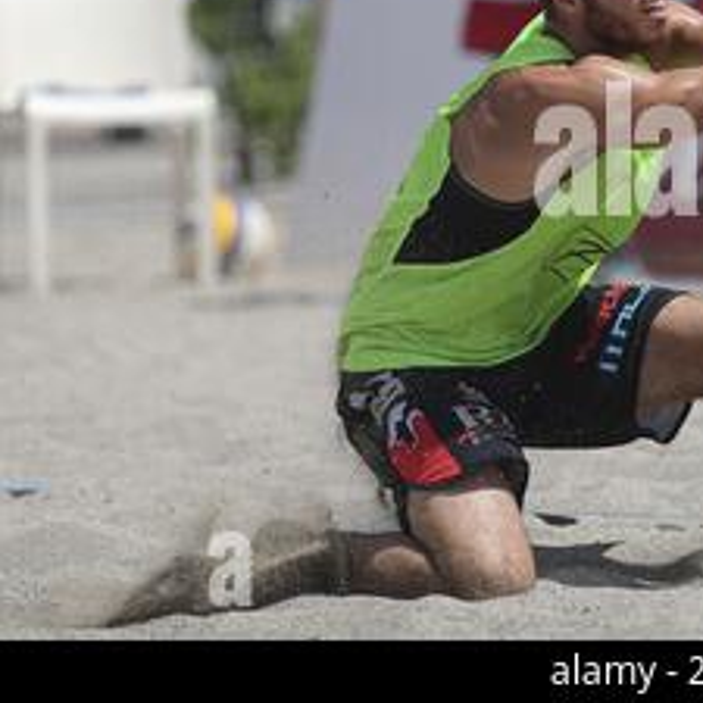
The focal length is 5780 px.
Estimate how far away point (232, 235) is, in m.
19.52
